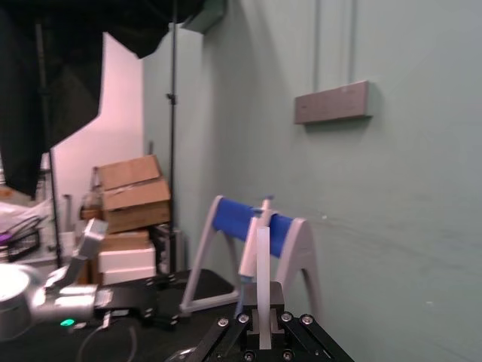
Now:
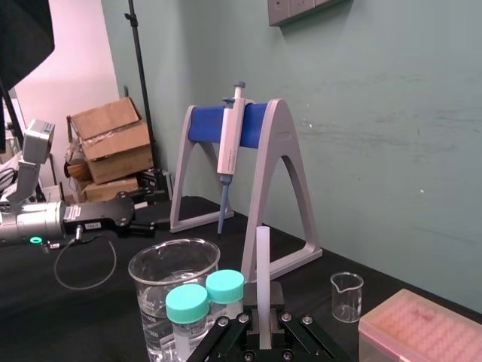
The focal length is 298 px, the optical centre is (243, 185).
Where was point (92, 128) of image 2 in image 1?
[114, 180]
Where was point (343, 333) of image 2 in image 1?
out of view
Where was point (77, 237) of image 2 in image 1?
[106, 325]
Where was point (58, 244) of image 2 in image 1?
[83, 324]
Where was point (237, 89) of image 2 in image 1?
[266, 201]
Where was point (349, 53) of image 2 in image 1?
[365, 161]
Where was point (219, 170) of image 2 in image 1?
[241, 272]
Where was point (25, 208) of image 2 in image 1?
[63, 290]
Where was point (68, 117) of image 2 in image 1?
[95, 167]
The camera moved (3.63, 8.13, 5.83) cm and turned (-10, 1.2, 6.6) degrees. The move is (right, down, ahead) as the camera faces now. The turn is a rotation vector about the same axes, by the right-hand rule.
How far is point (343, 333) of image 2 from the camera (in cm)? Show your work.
Match in image 1: out of view, so can't triangulate
Depth by eye ≈ 34.7 cm
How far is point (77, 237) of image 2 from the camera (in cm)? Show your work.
Match in image 1: (106, 325)
Lens distortion: small
With the camera's turn undone = (106, 325) rotated by (10, -1.2, -6.6) degrees = (121, 281)
Parallax in x = 121 - 77 = 44 px
Pixels from centre = 121 - 243 = -122 px
Depth = (focal length * move right - pixels from centre * move ahead) / parallax = (298 * 3.63 - (-122) * 5.83) / 44 = (1081.74 - (-711.26)) / 44 = 1793 / 44 = 40.8 cm
